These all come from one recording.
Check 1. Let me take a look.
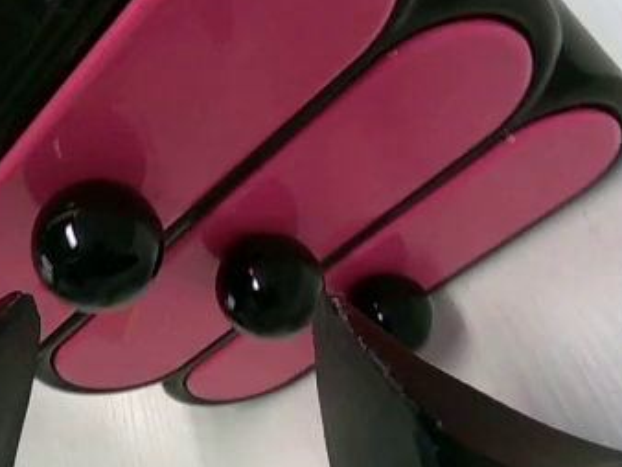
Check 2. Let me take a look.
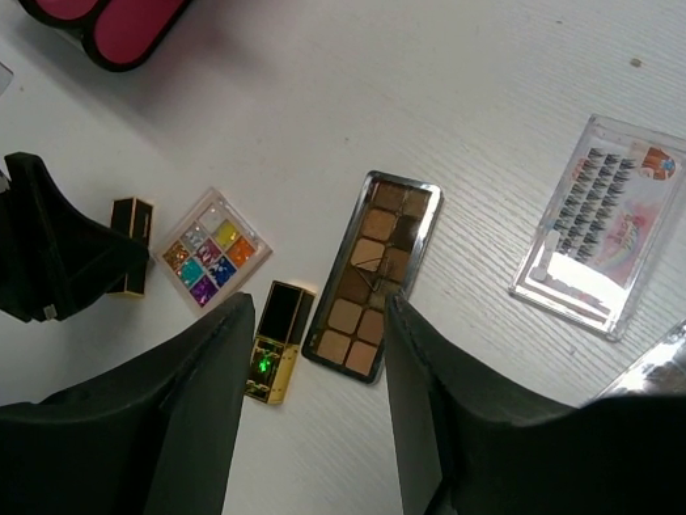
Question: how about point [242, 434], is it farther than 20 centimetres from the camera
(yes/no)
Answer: Yes.

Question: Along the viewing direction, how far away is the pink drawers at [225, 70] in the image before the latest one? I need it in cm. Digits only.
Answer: 14.6

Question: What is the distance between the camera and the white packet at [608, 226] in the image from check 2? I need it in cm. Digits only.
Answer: 29.3

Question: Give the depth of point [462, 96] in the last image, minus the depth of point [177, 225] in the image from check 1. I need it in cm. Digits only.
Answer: 15.6

